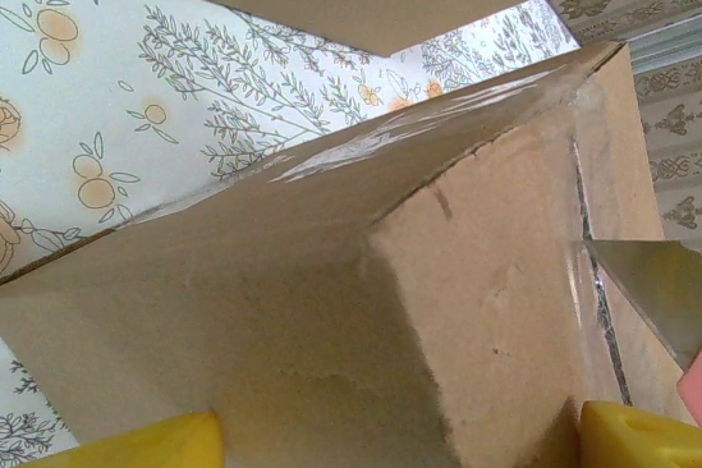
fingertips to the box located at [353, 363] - 4cm
